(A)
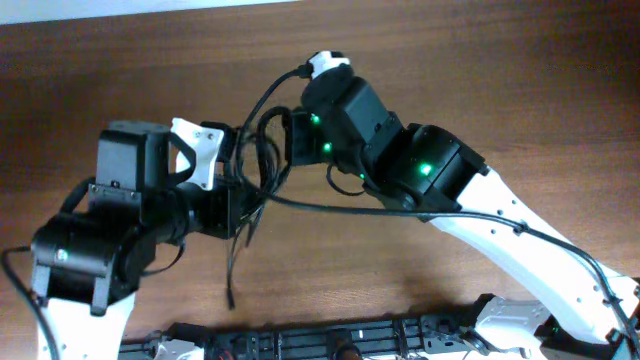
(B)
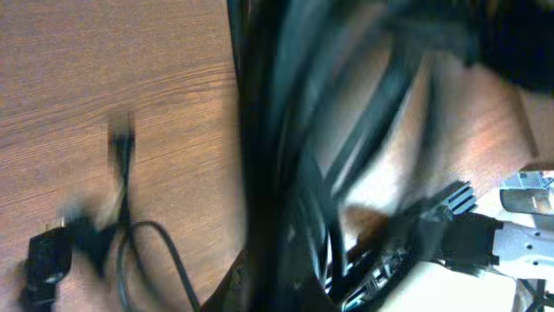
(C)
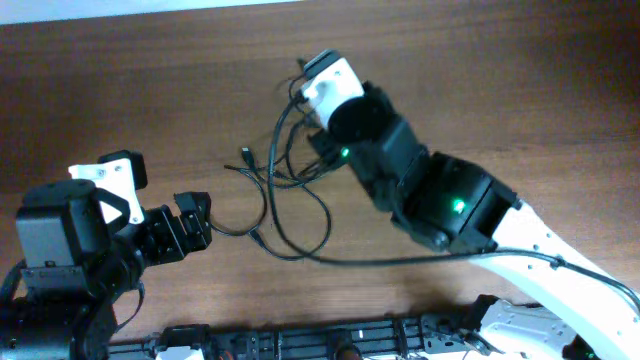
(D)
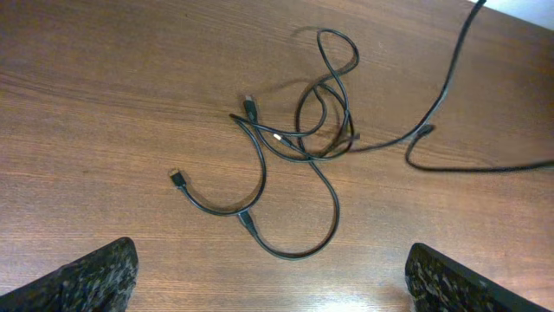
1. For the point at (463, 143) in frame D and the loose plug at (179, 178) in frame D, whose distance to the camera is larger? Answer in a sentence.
The point at (463, 143) in frame D is further.
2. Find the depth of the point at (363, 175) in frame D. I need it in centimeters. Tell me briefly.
Depth: 49.6 cm.
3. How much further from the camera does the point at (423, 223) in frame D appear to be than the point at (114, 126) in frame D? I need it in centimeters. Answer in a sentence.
The point at (423, 223) in frame D is farther by 12.3 cm.
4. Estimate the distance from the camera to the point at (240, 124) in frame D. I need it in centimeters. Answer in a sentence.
Its depth is about 44.3 cm.
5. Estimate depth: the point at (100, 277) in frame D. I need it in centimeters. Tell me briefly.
Looks like 7.4 cm.
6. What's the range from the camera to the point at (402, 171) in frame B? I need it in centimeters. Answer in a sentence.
I'd say 55.1 cm.
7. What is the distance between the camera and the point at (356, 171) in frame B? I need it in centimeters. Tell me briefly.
Roughly 49.7 cm.
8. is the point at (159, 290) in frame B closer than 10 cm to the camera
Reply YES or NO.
NO.
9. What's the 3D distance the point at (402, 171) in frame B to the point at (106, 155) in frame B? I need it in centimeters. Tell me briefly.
Looks like 50.2 cm.
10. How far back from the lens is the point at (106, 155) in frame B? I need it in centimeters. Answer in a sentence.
That's 34.6 cm.
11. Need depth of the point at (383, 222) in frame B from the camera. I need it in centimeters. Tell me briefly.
Around 51.4 cm.
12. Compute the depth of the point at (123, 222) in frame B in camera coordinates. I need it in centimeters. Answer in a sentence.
The camera is 34.5 cm from the point at (123, 222) in frame B.
